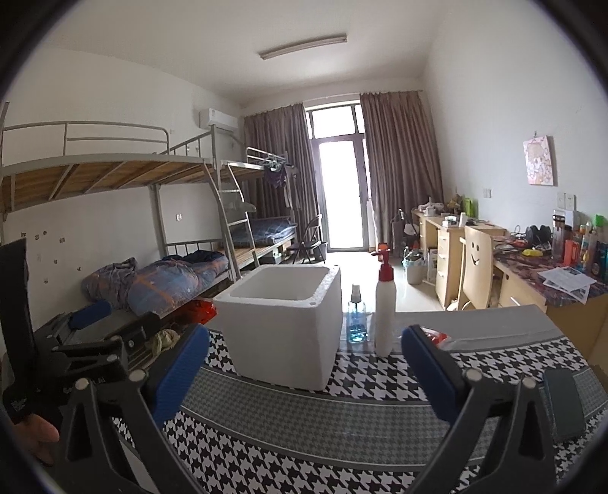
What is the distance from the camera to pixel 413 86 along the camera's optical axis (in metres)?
2.82

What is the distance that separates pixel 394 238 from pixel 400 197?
0.76 meters

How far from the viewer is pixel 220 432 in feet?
0.83

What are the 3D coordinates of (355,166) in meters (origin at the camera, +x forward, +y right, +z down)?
(3.704, 0.872, -1.577)

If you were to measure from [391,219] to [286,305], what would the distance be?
3.61 meters

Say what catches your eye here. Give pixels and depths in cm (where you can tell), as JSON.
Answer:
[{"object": "small blue spray bottle", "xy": [356, 315], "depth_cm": 44.1}, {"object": "dark flat case", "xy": [564, 402]}]

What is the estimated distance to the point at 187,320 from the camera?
1828 mm

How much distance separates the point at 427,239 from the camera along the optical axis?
2.39 m

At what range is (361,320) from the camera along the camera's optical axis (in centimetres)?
44.3

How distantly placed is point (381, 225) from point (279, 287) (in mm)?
3446

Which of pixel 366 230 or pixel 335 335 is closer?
pixel 335 335

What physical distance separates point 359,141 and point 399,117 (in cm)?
82.6

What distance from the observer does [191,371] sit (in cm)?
8.5

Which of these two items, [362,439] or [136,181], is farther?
[136,181]

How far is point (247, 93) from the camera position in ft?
10.90

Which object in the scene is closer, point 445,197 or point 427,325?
point 427,325

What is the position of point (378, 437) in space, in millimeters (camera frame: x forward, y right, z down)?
(227, 96, 234)

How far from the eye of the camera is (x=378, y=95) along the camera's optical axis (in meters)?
3.05
